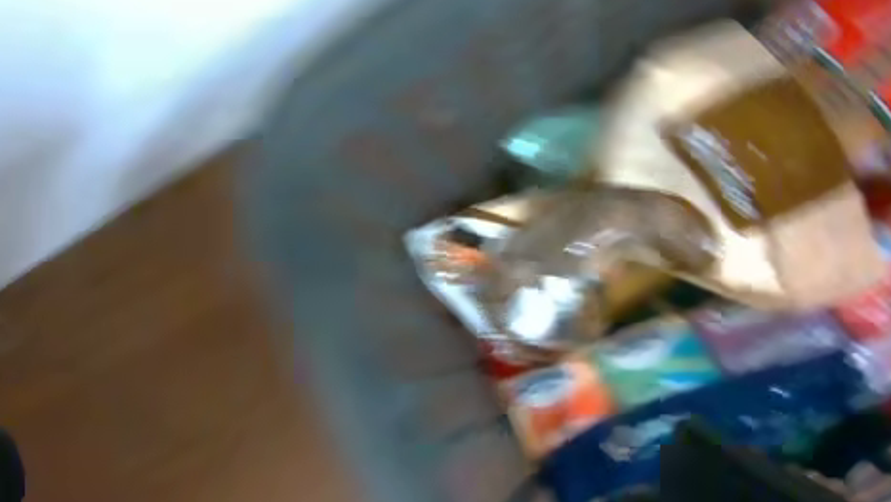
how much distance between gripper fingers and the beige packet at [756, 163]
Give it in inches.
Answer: 12.1
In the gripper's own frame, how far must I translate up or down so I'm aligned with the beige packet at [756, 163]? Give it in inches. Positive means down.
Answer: 1.2
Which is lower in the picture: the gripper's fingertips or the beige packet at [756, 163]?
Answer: the gripper's fingertips
